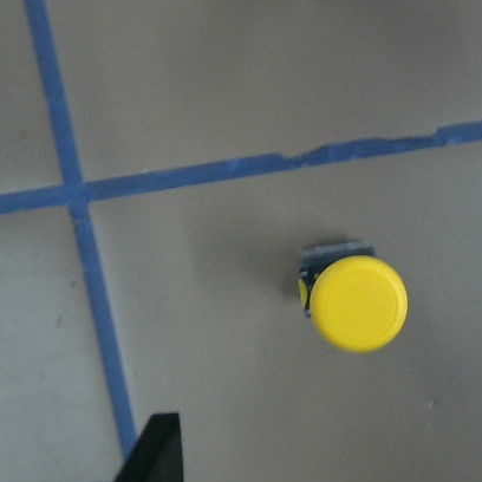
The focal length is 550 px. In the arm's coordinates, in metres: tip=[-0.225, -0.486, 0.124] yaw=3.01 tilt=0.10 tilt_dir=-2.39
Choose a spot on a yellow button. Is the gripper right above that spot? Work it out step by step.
Yellow button: pixel (357, 306)
Going straight down, the gripper lands at: (311, 326)
Gap right in the image ≈ 0.012 m
Gap up in the image ≈ 0.024 m
Image right, in the arm's axes = (cos(yaw), sin(yaw)) = (cos(3.01), sin(3.01)) = (-0.991, 0.131)
Image up, in the arm's axes = (-sin(yaw), cos(yaw)) = (-0.131, -0.991)
Move = gap right * image right + gap up * image up = 0.012 * (-0.991, 0.131) + 0.024 * (-0.131, -0.991) = (-0.015, -0.022) m
New position = tip + move = (-0.225, -0.486) + (-0.015, -0.022) = (-0.240, -0.508) m
Distance to move = sqrt((-0.015)^2 + (-0.022)^2) = 0.027 m
Lined up (within 0.02 m)? 0.027 >= 0.02, so no
